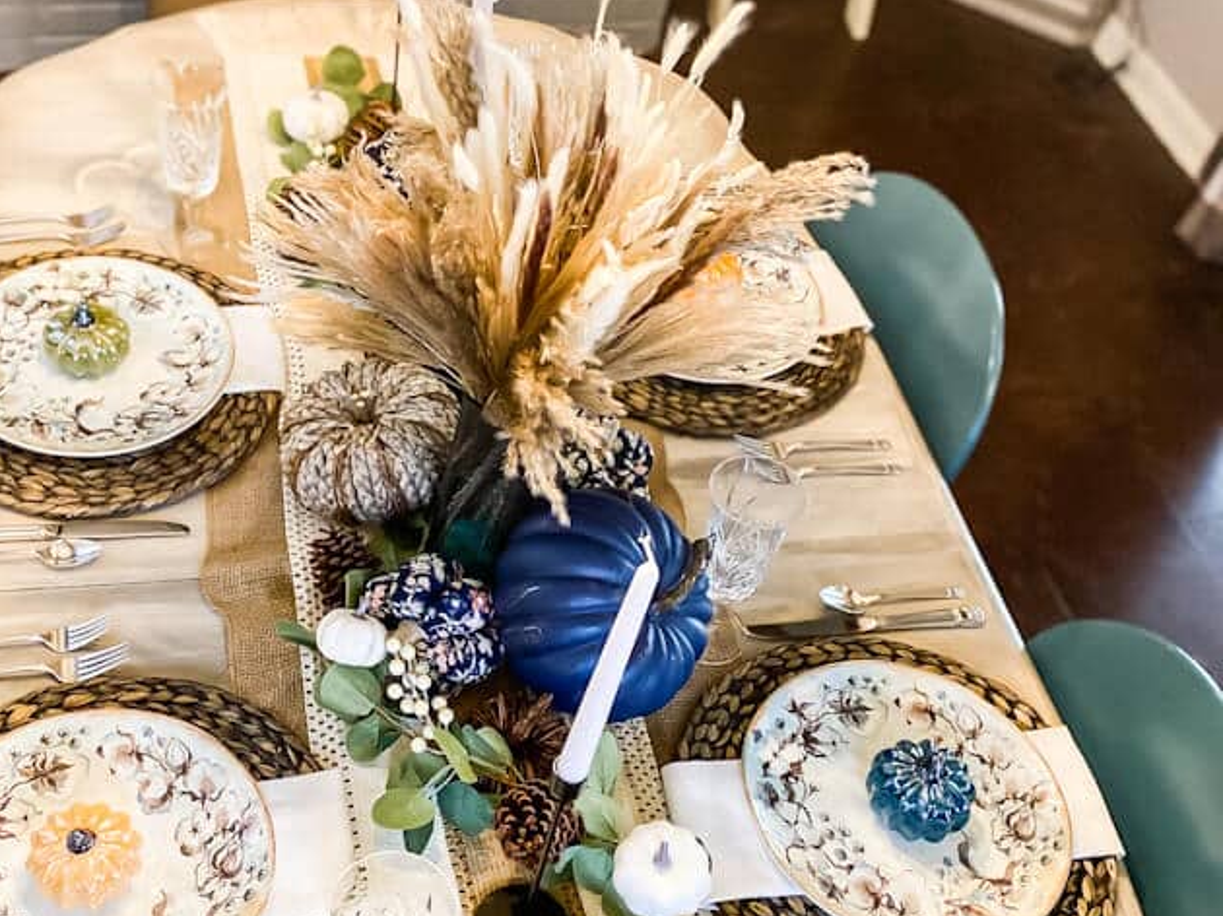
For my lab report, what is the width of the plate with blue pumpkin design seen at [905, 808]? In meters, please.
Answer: 0.27
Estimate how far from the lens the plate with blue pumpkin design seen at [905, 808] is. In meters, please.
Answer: 1.53
